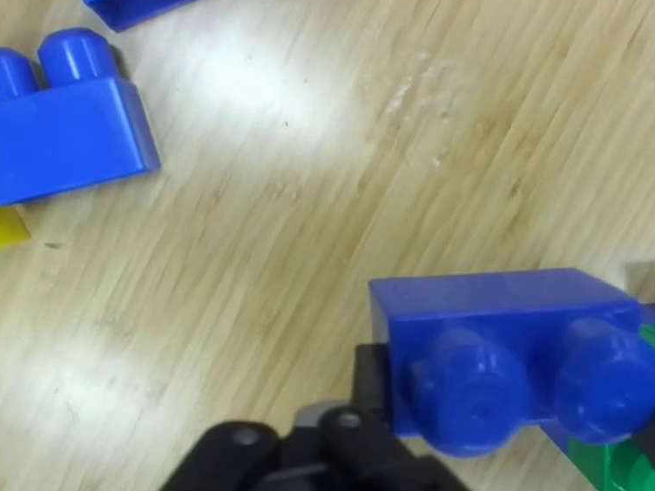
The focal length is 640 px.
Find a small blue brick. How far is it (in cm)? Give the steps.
Pixel: (518, 351)
Edges: (390, 370), (654, 350)
Apparent size = √((654 − 390)² + (370 − 350)²) = 265 px
Actual size ≈ 5.8 cm
Depth = focal length × actual size / apparent size = 640 × 5.8 / 265 = 14.0 cm
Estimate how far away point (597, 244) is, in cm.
32.0
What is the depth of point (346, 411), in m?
0.12
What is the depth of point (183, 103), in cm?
28.0
